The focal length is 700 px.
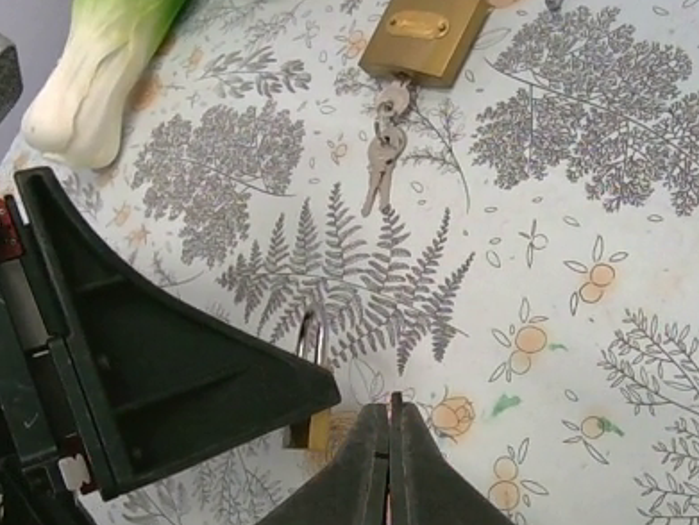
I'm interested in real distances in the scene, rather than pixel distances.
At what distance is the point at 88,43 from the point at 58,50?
21.7cm

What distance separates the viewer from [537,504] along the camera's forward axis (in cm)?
24.3

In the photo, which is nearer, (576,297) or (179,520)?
(576,297)

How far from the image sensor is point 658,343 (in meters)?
0.239

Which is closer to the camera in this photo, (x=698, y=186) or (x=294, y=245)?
(x=698, y=186)

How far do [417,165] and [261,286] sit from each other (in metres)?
0.103

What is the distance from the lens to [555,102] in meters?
0.305

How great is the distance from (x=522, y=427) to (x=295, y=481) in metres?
0.111

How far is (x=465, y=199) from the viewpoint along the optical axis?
315 millimetres

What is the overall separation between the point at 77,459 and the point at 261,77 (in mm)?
288

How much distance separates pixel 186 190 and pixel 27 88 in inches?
12.28

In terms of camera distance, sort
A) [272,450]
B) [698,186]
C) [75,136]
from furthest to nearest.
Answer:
[75,136] → [272,450] → [698,186]

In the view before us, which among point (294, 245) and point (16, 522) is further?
point (16, 522)

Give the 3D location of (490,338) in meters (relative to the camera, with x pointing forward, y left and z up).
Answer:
(0.281, -0.057, -0.031)

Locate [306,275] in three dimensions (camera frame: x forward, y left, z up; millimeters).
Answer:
(356, 21, -7)

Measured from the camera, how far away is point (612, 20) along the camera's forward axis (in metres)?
0.304

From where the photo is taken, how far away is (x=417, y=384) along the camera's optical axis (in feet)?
0.962

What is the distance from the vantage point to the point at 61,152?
0.480m

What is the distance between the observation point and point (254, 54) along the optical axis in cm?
45.5

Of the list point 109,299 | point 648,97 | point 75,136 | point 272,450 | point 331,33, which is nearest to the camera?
point 109,299

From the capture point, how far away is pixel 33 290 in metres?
0.215

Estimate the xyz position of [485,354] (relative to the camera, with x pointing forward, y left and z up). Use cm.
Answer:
(27.9, -5.5, -3.7)

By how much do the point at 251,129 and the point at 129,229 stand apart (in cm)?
10.9
